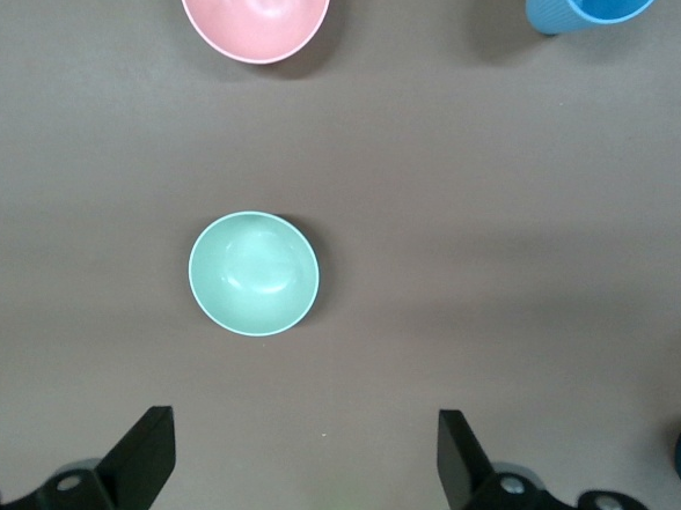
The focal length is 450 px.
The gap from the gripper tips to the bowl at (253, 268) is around 36 centimetres.
